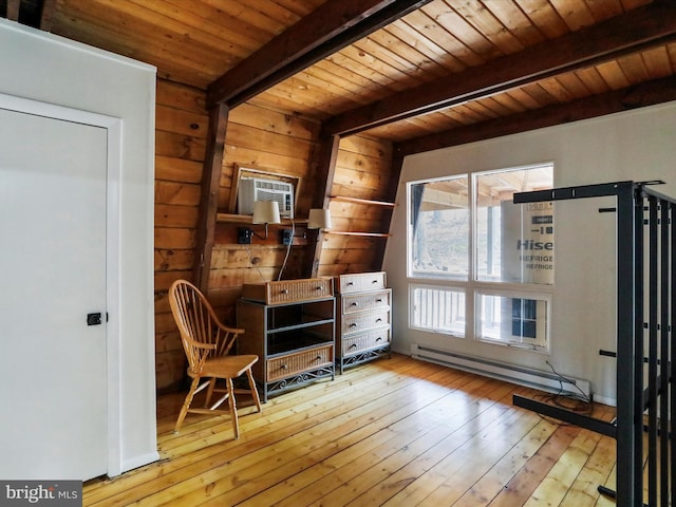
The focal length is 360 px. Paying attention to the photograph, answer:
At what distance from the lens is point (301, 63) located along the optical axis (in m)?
2.21

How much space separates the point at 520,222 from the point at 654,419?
7.78 feet

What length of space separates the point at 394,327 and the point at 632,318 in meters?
3.46

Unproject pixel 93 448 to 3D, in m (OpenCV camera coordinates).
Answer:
(-1.35, 1.08, 2.01)

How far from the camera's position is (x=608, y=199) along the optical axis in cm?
304

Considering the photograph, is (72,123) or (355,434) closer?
(72,123)

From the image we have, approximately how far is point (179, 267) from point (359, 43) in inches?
86.2

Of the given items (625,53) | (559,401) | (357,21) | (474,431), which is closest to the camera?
(357,21)

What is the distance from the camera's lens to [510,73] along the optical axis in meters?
2.38

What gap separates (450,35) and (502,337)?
282 cm

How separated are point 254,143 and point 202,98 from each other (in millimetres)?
529

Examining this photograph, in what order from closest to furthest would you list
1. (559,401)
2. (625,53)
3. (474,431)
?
1. (625,53)
2. (474,431)
3. (559,401)

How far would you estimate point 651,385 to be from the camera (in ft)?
4.80

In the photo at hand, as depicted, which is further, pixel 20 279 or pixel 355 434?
pixel 355 434

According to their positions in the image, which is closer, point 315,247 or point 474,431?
point 474,431

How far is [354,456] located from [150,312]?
61.2 inches

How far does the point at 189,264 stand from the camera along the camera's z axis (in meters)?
3.11

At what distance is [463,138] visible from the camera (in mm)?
3879

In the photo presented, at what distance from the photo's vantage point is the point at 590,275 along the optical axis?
3111 mm

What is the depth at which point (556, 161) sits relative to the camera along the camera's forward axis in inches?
129

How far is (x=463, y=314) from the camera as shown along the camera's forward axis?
13.1ft

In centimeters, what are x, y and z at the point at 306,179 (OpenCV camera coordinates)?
(-32, -76, 371)

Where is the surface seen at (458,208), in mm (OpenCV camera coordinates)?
(1335, -495, 4016)
